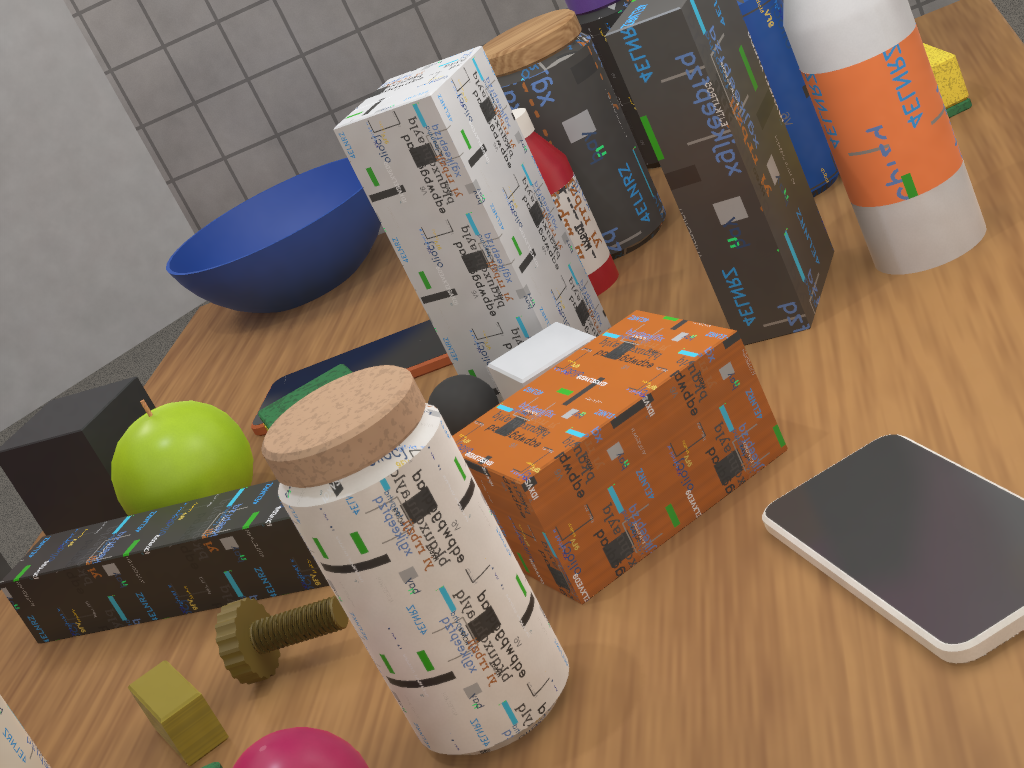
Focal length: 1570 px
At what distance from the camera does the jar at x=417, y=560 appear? about 55.9 cm
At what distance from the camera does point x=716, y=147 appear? about 76.3 cm
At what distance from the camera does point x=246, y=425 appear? about 104.4 cm
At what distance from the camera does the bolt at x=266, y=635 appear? about 71.3 cm
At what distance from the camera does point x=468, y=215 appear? about 81.7 cm
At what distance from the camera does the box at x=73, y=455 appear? about 94.1 cm
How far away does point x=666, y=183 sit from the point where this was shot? about 110.6 cm
